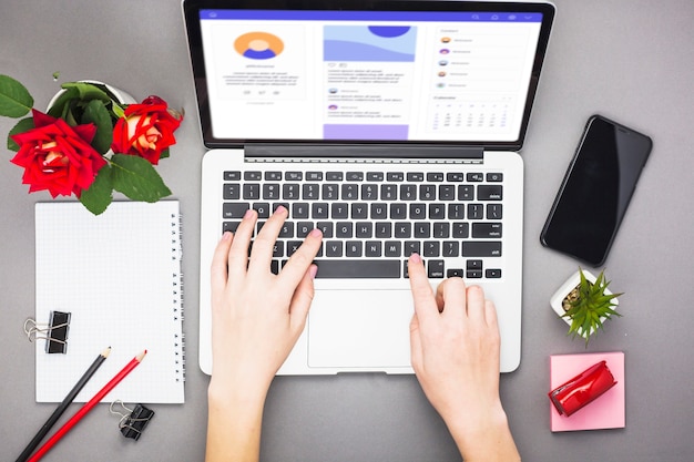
Q1. What is the distance between the camera and the spiral notebook at (111,298)? In metres, please.
A1. 0.83

Q2. Estimate how far from the lens pixel (308,281) is. In metres, please.
A2. 0.81

Q3. Tell me if the laptop keyboard at (379,218) is nearer to the camera than 1.6 metres. Return a boolean.
A3. true

Q4. Report the depth value at the spacebar key at (358,269). In metres, please.
A4. 0.82

Q5. Find the real distance, not the image one, between pixel (674,208) and the spiral notebook at (111,298). In metres, please.
A5. 0.58

